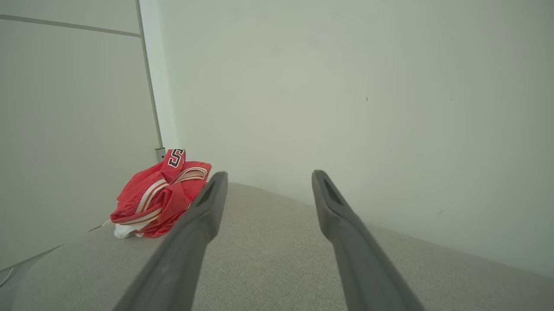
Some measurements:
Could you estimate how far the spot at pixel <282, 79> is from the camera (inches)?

Close to 25.2 inches.

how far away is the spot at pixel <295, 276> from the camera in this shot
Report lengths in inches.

The spot at pixel <295, 276> sits about 11.1 inches away.

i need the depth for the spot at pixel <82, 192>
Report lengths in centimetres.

Somewhere near 87.2 centimetres.

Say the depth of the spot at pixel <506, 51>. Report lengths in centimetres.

The spot at pixel <506, 51> sits about 34.1 centimetres away.

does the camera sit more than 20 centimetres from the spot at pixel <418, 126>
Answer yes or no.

Yes.

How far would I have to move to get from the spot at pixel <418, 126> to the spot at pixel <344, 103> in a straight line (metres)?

I get 0.179 metres.

